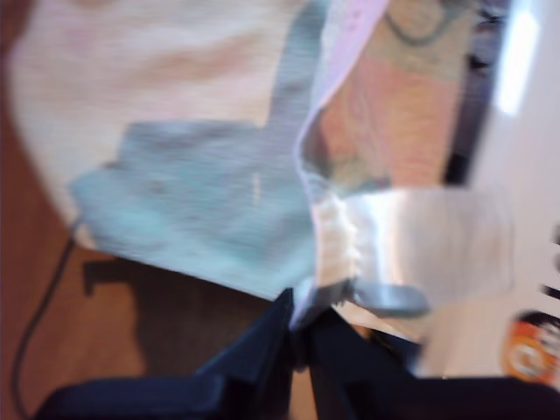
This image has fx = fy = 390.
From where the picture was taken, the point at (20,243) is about 0.25 meters away.
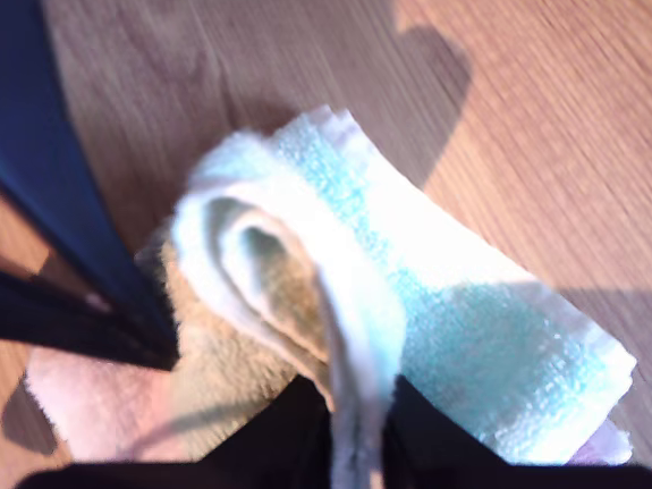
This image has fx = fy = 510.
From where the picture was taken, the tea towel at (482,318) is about 0.12 meters away.
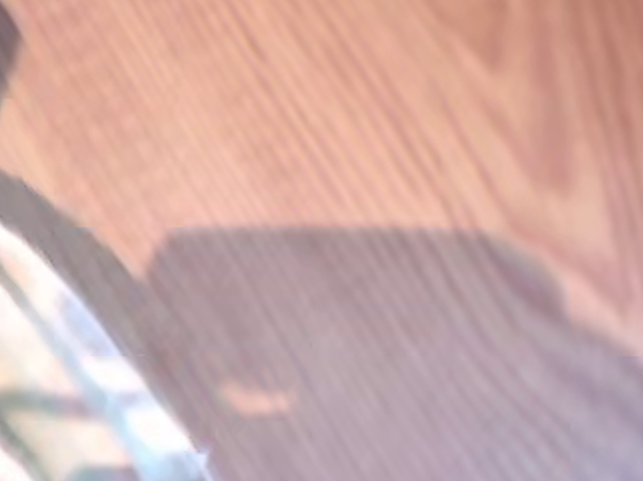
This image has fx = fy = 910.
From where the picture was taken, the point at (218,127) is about 0.20 meters away.
